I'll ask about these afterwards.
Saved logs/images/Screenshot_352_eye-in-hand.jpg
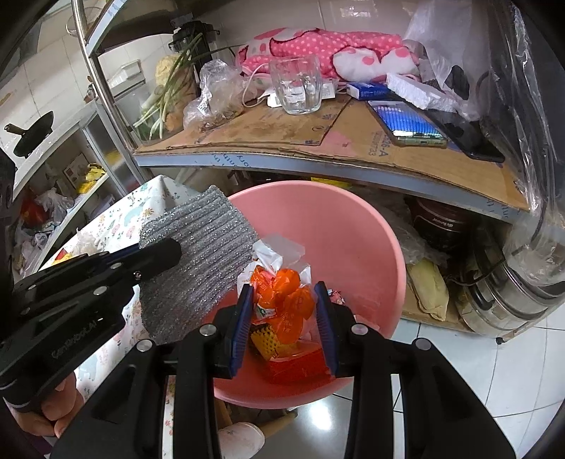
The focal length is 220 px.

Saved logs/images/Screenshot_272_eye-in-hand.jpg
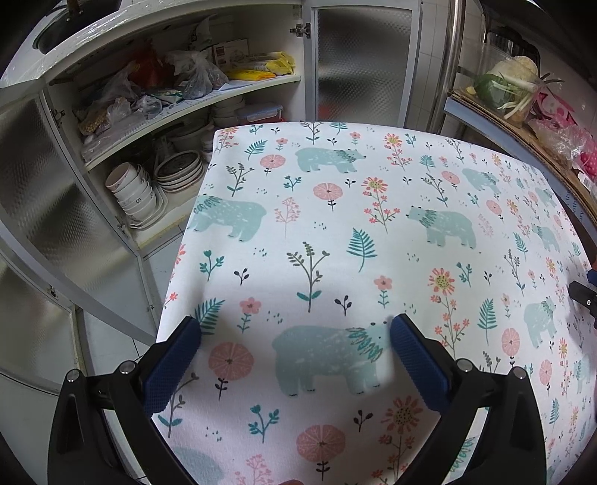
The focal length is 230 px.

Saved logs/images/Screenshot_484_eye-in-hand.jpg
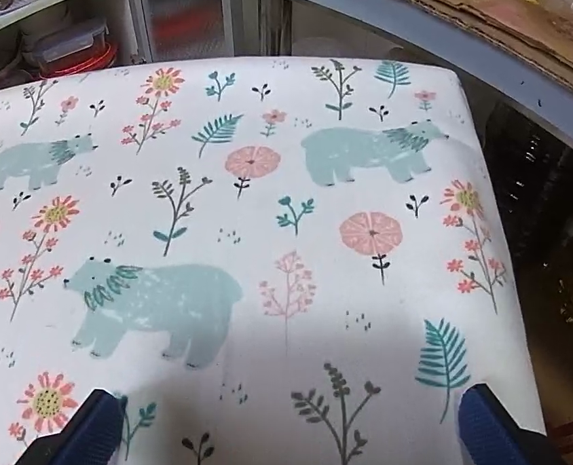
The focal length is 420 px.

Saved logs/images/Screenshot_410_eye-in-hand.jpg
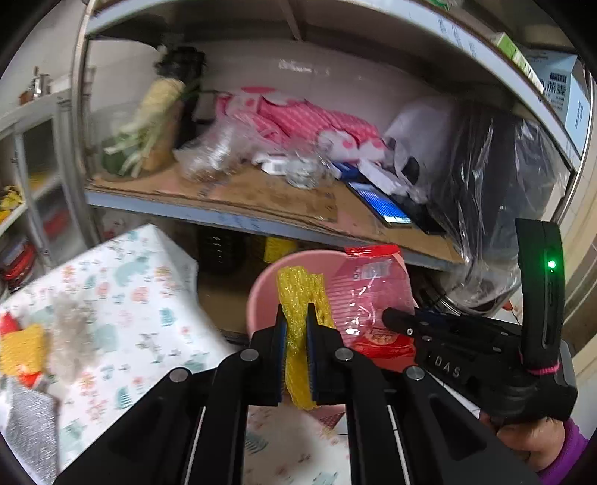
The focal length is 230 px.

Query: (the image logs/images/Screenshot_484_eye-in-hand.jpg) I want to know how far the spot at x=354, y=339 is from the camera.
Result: Roughly 125 mm.
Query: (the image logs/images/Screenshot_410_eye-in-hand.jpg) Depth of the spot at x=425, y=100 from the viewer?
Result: Roughly 418 mm.
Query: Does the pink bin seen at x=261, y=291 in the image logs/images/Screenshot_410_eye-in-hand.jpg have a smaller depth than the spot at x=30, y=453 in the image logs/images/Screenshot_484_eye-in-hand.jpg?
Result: Nope.
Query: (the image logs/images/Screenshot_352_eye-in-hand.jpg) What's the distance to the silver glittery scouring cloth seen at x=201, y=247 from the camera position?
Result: Roughly 154 mm.
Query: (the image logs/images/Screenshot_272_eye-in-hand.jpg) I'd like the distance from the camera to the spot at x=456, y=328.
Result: Roughly 109 mm.
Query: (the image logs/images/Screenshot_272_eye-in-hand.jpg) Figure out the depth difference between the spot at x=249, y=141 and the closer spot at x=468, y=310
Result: Roughly 101 mm.
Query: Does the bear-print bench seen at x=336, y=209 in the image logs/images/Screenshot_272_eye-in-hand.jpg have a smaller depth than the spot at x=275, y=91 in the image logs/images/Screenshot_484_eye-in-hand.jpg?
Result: Yep.
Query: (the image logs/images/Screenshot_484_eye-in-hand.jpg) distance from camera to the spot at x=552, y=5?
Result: Roughly 212 mm.
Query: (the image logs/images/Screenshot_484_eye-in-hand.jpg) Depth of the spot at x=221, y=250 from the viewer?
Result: Roughly 148 mm.
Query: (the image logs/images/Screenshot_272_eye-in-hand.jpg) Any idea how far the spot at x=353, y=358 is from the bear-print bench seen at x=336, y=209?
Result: Roughly 102 mm.
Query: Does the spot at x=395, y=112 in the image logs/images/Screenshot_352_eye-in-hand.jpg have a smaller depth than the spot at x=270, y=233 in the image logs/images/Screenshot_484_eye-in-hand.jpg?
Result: Nope.
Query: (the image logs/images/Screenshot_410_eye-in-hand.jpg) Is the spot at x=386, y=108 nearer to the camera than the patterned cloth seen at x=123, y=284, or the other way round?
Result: The patterned cloth seen at x=123, y=284.
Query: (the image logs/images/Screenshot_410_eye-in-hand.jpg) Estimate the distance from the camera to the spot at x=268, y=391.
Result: Roughly 67 mm.
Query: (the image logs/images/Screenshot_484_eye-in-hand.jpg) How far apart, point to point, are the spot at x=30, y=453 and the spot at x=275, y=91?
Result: Roughly 187 mm.
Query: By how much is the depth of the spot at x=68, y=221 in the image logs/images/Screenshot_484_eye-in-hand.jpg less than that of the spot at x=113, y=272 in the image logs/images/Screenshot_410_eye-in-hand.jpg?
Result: 77 mm.
